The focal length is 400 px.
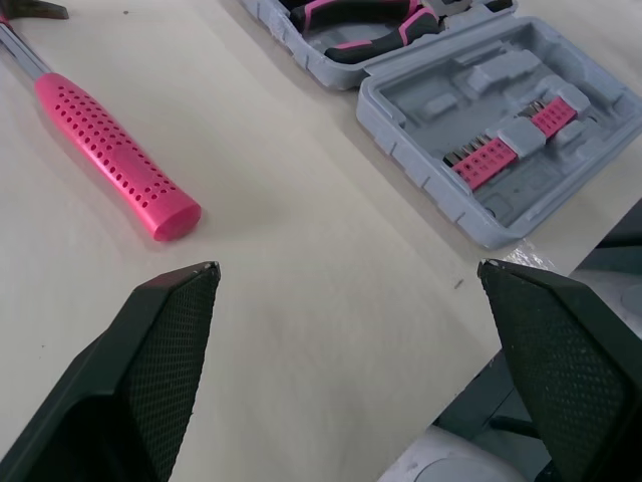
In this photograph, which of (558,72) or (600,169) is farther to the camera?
(558,72)

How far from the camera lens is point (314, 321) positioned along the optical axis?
0.167 meters

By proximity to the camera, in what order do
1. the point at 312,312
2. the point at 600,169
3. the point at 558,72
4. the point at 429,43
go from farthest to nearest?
the point at 558,72 → the point at 429,43 → the point at 600,169 → the point at 312,312

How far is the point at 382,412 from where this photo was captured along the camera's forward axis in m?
0.155

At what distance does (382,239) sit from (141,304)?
138 millimetres

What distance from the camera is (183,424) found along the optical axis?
0.077m

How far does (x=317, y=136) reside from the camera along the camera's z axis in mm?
217

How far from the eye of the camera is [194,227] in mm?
174

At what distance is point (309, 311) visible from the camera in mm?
169

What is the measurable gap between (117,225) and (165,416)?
123 millimetres

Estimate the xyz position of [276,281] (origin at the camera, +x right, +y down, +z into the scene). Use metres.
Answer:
(-0.018, 0.018, 0.172)

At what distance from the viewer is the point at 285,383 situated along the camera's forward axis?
0.152 m

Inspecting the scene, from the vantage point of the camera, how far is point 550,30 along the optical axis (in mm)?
294

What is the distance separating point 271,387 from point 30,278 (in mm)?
102

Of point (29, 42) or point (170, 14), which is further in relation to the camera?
point (170, 14)

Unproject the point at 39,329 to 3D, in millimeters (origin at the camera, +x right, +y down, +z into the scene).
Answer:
(-102, 33, 143)

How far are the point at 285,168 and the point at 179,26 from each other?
0.122m

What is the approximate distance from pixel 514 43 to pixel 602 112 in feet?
0.268

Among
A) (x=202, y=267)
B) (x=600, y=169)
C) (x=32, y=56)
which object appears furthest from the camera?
(x=600, y=169)

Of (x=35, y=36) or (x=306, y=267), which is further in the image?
(x=35, y=36)

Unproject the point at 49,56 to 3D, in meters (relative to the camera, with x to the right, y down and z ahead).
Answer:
(-0.144, -0.098, 0.208)

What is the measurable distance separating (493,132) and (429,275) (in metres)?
0.101

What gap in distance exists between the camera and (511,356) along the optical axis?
8.7 cm
